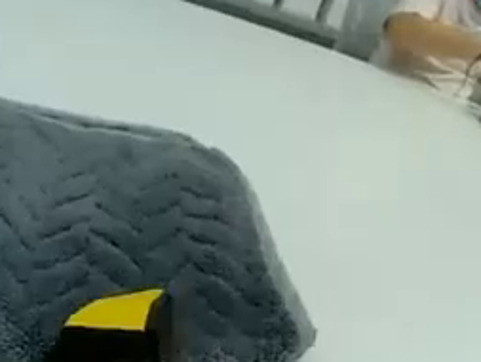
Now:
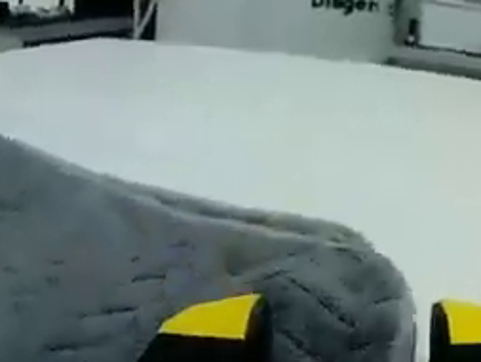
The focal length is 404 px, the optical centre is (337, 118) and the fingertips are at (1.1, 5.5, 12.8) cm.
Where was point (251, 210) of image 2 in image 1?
[117, 122]
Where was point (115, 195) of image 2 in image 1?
[14, 113]
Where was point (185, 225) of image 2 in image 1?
[81, 136]
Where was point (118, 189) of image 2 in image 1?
[9, 107]
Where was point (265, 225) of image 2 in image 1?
[130, 132]
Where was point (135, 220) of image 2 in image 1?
[42, 134]
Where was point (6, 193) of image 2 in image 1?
out of view
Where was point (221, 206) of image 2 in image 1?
[95, 120]
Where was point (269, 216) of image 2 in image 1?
[131, 126]
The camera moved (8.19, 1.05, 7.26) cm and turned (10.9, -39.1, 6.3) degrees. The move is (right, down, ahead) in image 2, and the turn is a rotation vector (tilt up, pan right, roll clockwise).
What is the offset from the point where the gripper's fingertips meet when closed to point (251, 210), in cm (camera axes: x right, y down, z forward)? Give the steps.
Same point in image 1: (117, 122)
Lens distortion: too large to triangulate
Depth ≈ 18.8 cm
Right of the camera ≈ -4.1 cm
Down from the camera ≈ 4.4 cm
Offset = (right, down, depth) − fingertips = (-4.1, 4.4, 18.8) − (1.1, 5.5, 12.8) = (-5.2, -1.1, 6.0) cm
Is that point where the fingertips would close? no
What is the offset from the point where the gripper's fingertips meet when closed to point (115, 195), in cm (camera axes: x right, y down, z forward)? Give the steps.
Same point in image 1: (14, 113)
Lens distortion: too large to triangulate
Depth ≈ 17.4 cm
Right of the camera ≈ -11.0 cm
Down from the camera ≈ 3.7 cm
Offset = (right, down, depth) − fingertips = (-11.0, 3.7, 17.4) − (1.1, 5.5, 12.8) = (-12.1, -1.8, 4.6) cm
Is that point where the fingertips would close? no
